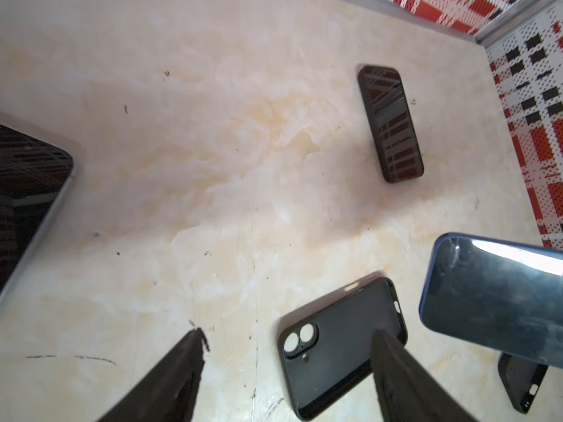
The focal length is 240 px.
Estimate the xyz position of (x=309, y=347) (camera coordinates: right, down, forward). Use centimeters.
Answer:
(2.6, 11.9, 22.3)

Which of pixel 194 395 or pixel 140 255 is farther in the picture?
pixel 140 255

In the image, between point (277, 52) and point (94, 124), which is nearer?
point (94, 124)

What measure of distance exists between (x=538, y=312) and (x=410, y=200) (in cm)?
19.0

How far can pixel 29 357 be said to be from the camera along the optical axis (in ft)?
0.49

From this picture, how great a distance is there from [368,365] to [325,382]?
0.05m

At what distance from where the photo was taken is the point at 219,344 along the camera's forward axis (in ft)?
0.64

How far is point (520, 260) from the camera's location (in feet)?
0.47

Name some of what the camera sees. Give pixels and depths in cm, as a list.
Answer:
- blue phone (523,306): 14.5 cm
- case (343,340): 23.9 cm

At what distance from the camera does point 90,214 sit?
6.84 inches

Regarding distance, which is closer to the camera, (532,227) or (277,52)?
(277,52)

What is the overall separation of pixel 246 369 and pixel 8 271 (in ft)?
0.56

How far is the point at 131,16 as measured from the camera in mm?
208

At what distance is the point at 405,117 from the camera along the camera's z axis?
323mm

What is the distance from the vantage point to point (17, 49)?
0.17 metres

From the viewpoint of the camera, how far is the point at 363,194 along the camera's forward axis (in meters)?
0.28

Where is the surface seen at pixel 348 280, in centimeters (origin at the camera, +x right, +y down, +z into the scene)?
(7.3, 7.0, 25.6)

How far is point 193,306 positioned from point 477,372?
38.2 cm
